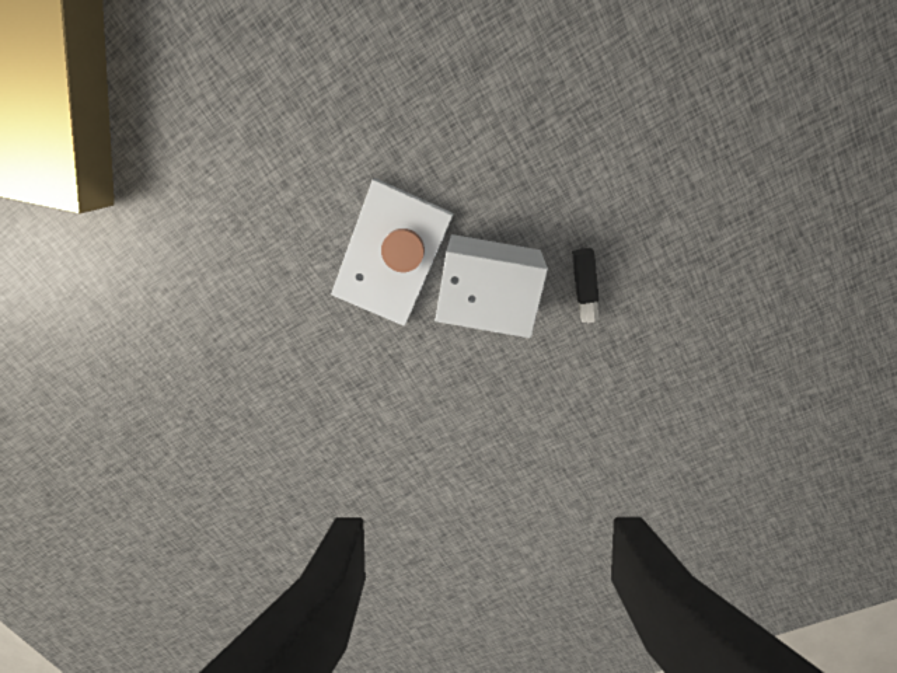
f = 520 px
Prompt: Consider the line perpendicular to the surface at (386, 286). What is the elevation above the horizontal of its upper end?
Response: ~90 degrees

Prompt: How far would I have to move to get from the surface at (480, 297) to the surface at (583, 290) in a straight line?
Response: ~79 mm

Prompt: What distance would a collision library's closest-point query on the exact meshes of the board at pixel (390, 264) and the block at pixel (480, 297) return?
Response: ~4 mm

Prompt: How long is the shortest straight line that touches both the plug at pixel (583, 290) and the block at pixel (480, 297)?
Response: ~21 mm

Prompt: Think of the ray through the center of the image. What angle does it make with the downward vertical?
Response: ~23 degrees

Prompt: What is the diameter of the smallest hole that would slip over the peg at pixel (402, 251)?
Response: ~29 mm

